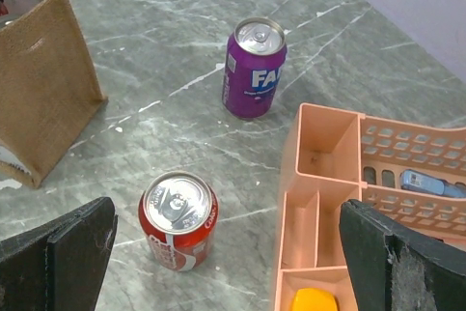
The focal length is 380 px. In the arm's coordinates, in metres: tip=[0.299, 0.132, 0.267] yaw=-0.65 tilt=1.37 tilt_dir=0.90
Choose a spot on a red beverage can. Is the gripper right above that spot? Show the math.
Red beverage can: at (178, 208)
Where the gripper would land: (209, 298)
Error right in the image ≈ -0.031 m
Error up in the image ≈ 0.052 m
Image right, in the arm's axes = (cos(yaw), sin(yaw)) = (cos(-0.65), sin(-0.65)) = (0.796, -0.605)
Image up, in the arm's axes = (-sin(yaw), cos(yaw)) = (0.605, 0.796)
Move = error right × image right + error up × image up = -0.031 × (0.796, -0.605) + 0.052 × (0.605, 0.796) = (0.007, 0.060) m
Goal = tip + move = (0.299, 0.132) + (0.007, 0.060) = (0.306, 0.192) m
Distance to move = √(0.007² + 0.060²) = 0.060 m
Lined up (within 0.02 m)? 0.060 ≥ 0.02, so no
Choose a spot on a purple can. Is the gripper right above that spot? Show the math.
Purple can: at (257, 48)
Where the gripper would land: (209, 298)
Error right in the image ≈ 0.035 m
Error up in the image ≈ 0.227 m
Image right, in the arm's axes = (cos(yaw), sin(yaw)) = (cos(-0.65), sin(-0.65)) = (0.796, -0.605)
Image up, in the arm's axes = (-sin(yaw), cos(yaw)) = (0.605, 0.796)
Move = error right × image right + error up × image up = 0.035 × (0.796, -0.605) + 0.227 × (0.605, 0.796) = (0.165, 0.160) m
Goal = tip + move = (0.299, 0.132) + (0.165, 0.160) = (0.464, 0.292) m
Distance to move = √(0.165² + 0.160²) = 0.230 m
Lined up (within 0.02 m)? 0.230 ≥ 0.02, so no
